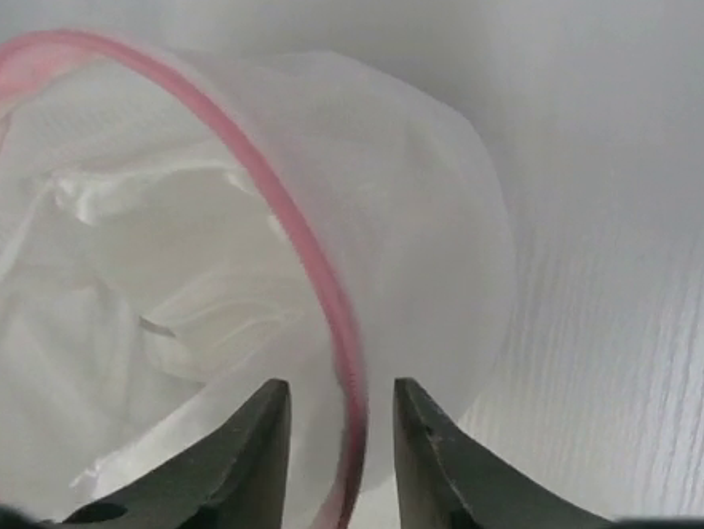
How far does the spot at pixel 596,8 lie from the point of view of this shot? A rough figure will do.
Approx. 9 inches

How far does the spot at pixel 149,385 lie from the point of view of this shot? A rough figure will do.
Approx. 8 inches

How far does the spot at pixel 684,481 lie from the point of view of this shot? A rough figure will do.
Approx. 9 inches

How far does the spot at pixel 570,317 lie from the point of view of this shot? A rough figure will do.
Approx. 9 inches

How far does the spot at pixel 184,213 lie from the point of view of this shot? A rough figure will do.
Approx. 8 inches

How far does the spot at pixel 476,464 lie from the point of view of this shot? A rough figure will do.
Approx. 4 inches

